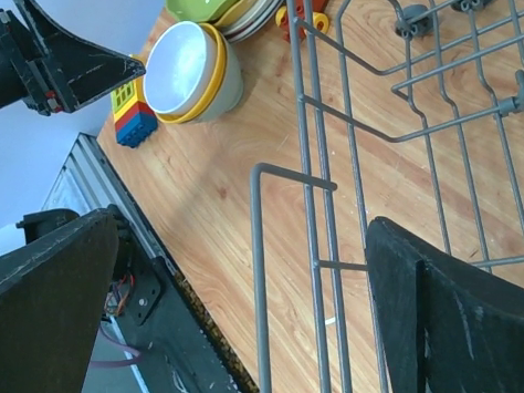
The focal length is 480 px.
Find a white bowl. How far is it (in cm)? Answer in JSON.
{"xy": [179, 64], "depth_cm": 56.0}
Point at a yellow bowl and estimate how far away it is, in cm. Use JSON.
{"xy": [176, 120], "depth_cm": 53.9}
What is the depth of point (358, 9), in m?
0.50
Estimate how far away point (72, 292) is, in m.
0.12
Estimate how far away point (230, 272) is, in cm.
54.3
